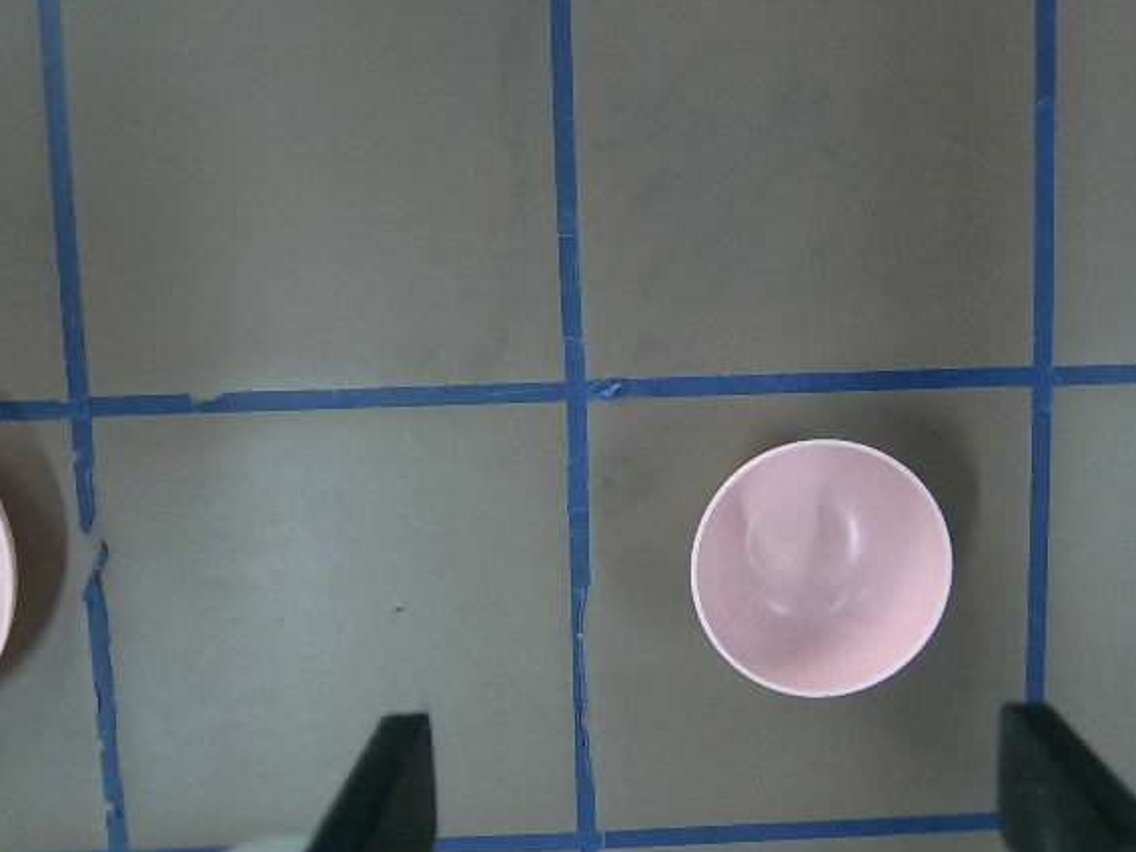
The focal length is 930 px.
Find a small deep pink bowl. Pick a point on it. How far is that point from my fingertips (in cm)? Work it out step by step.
Where the fingertips would meet: at (710, 731), depth ≈ 16.0 cm
Small deep pink bowl: at (818, 566), depth ≈ 47.4 cm
Ahead = object depth - fingertip depth = 47.4 - 16.0 = 31.4 cm
Right of the fingertips ≈ 7.9 cm
Down from the fingertips ≈ 2.9 cm
Distance = √(ahead² + right² + down²) = √(31.4² + 7.9² + 2.9²) = 32.5 cm
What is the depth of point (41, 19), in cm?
43.3
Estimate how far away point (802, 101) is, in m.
0.449
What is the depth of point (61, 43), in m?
0.435
